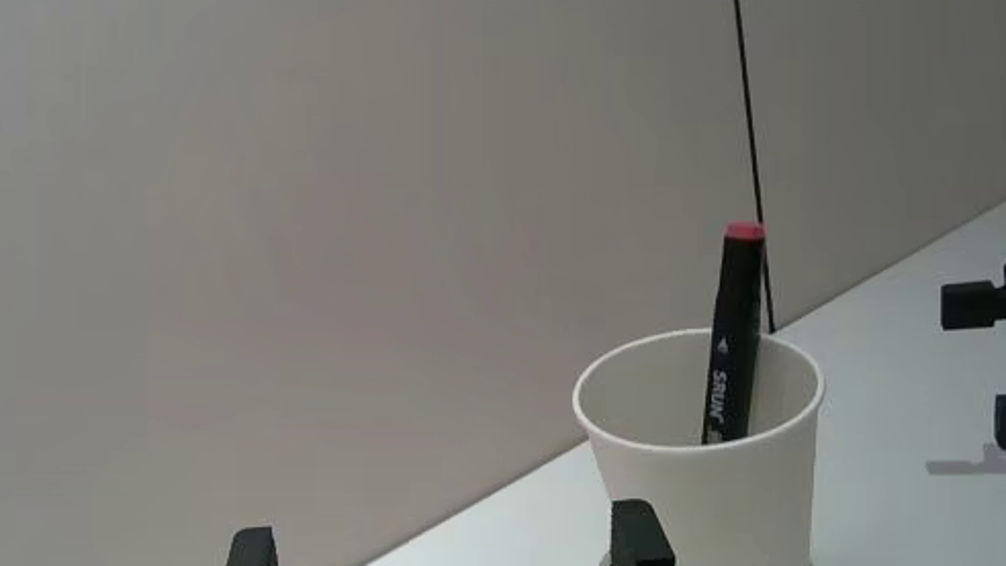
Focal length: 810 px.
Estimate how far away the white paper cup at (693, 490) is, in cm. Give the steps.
True span: about 7.5 cm
Endpoints: (604, 485), (812, 498)
Apparent span = sqrt((812 - 604)^2 + (498 - 485)^2) = 208 px
Depth = focal length * true span / apparent span = 810 * 7.5 / 208 = 29.2 cm
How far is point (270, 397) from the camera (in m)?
0.382
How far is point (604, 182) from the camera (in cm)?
44.1
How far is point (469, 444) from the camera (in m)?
0.441
